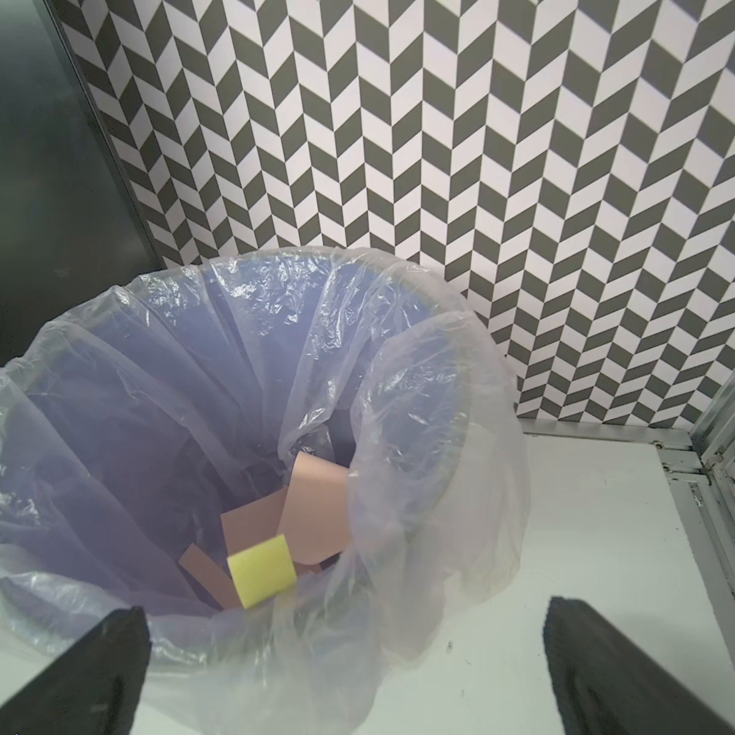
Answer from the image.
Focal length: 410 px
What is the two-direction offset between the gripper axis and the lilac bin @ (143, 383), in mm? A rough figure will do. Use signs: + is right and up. [-122, -39]
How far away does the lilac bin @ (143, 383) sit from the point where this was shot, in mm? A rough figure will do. 282
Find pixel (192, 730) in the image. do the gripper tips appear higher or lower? higher
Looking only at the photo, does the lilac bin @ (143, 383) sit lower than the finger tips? no
